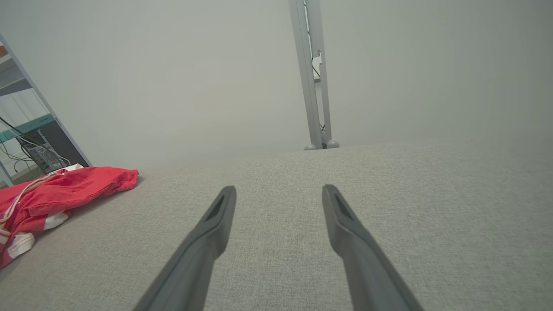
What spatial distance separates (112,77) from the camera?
2.196 feet

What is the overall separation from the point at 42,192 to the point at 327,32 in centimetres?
66.1

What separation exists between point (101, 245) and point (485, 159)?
0.505 meters

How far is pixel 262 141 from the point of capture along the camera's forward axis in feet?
2.301

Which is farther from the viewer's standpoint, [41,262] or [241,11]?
[241,11]

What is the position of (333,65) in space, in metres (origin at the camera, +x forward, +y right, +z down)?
(0.562, 0.153, -0.240)

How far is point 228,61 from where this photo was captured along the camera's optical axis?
0.592 metres

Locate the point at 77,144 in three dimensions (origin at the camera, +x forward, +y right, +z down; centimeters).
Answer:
(85.3, -82.2, -4.6)

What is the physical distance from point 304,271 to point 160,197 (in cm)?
26.6

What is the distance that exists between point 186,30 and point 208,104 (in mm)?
210

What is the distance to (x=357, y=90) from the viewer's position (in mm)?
580

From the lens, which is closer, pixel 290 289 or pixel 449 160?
pixel 290 289

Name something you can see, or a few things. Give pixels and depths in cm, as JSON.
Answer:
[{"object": "garment", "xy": [56, 189], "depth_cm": 34.3}]

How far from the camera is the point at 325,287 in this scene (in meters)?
0.162

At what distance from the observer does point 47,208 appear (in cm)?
31.5

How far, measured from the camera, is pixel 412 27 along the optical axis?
48.2cm

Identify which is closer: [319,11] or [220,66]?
[319,11]

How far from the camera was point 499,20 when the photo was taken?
17.11 inches
